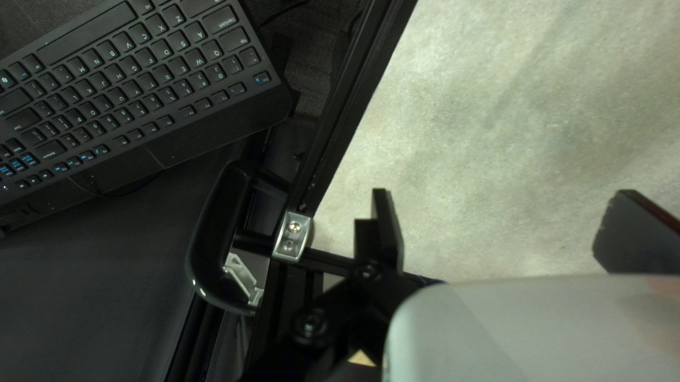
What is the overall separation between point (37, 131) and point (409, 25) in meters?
0.419

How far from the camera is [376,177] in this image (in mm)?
245

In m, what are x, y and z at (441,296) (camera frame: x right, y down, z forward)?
(0.021, 0.022, 0.079)

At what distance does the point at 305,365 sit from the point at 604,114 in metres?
0.222

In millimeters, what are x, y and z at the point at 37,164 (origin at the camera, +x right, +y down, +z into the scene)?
(-344, -31, 430)

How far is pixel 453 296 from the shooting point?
0.256 feet

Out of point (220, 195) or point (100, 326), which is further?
point (100, 326)

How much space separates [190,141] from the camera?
42.3 centimetres

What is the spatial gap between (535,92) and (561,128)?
0.032 meters

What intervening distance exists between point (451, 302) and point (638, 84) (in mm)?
206

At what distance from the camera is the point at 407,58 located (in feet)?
0.643

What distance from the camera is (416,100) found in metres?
0.211

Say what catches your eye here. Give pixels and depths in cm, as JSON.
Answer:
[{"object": "keyboard", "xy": [120, 92], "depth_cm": 37.6}]

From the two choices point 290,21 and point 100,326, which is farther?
point 290,21

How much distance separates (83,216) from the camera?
65.4cm

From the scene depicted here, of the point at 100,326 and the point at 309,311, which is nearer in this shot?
the point at 309,311

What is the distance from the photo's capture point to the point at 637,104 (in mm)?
214

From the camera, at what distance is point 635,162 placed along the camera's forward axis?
239mm
